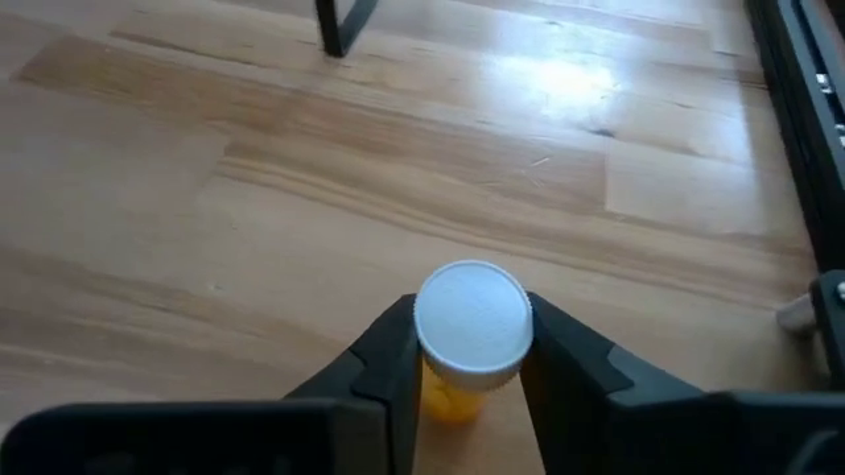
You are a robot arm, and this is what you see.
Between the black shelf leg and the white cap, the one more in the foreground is the white cap.
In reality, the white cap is 1.0 inches wide.
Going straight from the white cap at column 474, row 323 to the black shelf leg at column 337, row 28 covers 7.5 inches.
